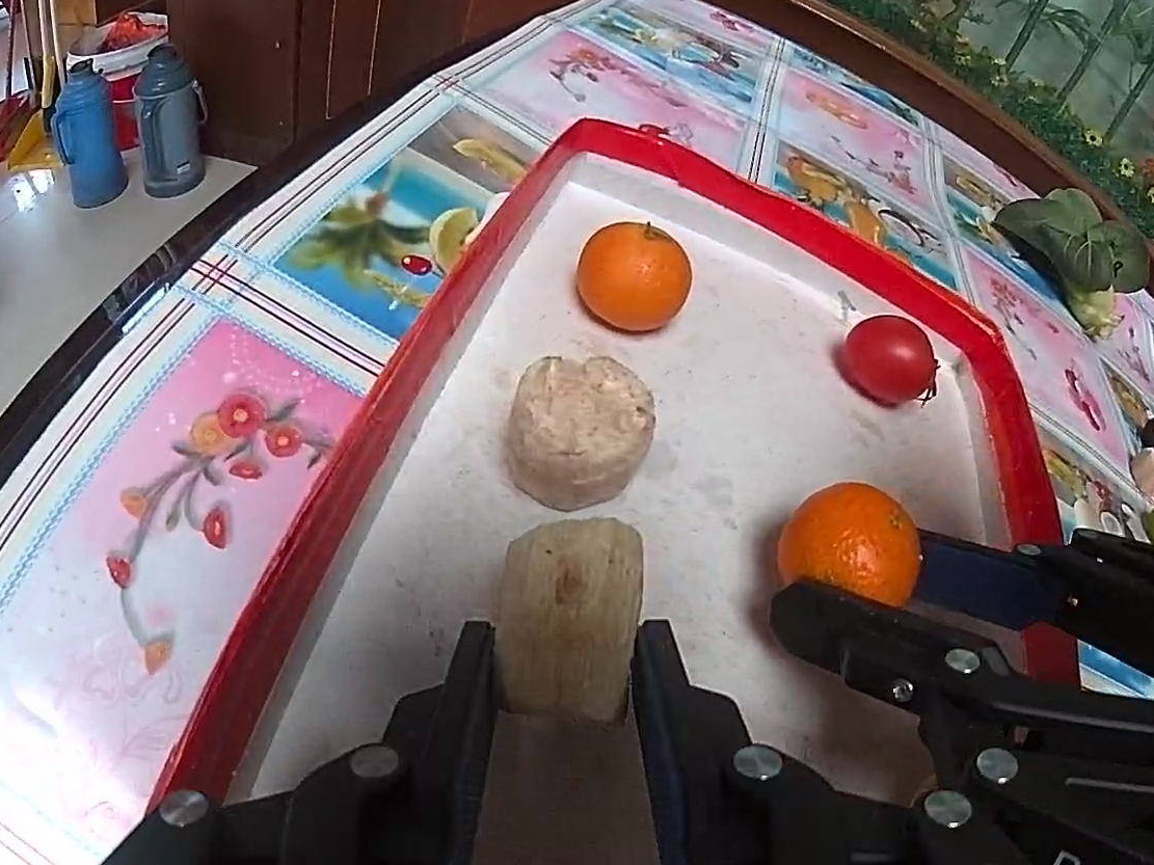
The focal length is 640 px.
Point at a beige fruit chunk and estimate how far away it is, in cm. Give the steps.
Location: (580, 423)
Edge pixels: (506, 432), (652, 435)
Span in pixels = sqrt((652 - 506)^2 + (435 - 432)^2) = 146 px
Actual span ≈ 3.2 cm
Depth = focal length * actual span / span in pixels = 640 * 3.2 / 146 = 14.0 cm
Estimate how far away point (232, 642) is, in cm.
9.3
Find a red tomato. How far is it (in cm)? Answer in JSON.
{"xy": [885, 357], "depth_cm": 19.4}
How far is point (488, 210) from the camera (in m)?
0.209
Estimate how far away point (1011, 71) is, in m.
0.849
